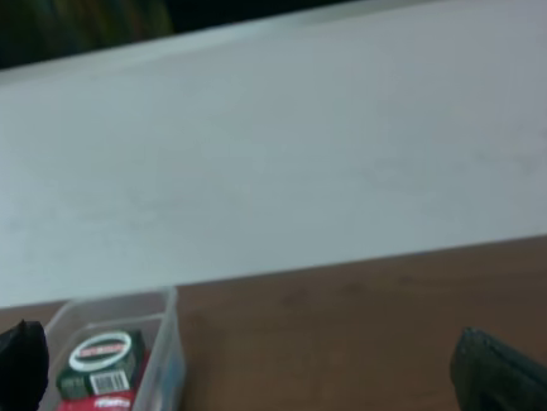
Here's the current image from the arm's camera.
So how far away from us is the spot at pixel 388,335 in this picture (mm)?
479 mm
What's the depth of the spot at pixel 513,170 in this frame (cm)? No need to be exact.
61 cm
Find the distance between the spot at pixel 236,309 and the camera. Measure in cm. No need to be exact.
58 cm
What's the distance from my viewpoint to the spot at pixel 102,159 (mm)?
590 mm
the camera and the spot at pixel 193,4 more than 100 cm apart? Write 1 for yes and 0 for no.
0
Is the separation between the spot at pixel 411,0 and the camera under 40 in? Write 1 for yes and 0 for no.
1
